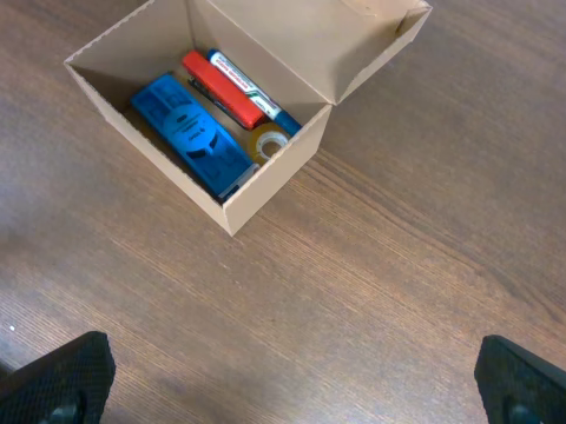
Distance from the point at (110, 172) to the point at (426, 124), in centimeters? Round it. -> Around 36 centimeters, point to point.
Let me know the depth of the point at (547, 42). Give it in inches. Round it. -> About 19 inches.
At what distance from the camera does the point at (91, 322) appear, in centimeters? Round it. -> 37 centimeters from the camera.
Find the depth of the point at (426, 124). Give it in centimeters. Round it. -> Close to 45 centimeters.
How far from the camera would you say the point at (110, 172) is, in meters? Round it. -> Roughly 0.41 meters.
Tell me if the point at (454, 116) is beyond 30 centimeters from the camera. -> yep
